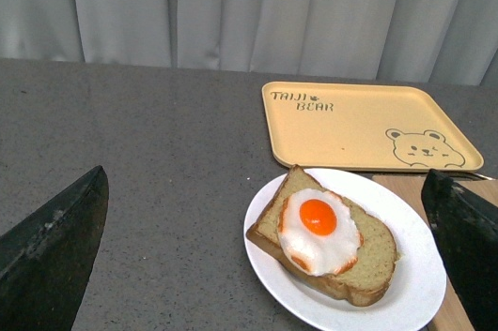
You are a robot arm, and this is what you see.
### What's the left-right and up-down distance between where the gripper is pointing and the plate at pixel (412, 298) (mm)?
163 right / 254 down

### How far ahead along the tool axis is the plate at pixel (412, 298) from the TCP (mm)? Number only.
134

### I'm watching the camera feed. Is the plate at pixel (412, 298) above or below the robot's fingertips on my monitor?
below

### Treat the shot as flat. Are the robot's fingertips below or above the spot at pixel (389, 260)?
above

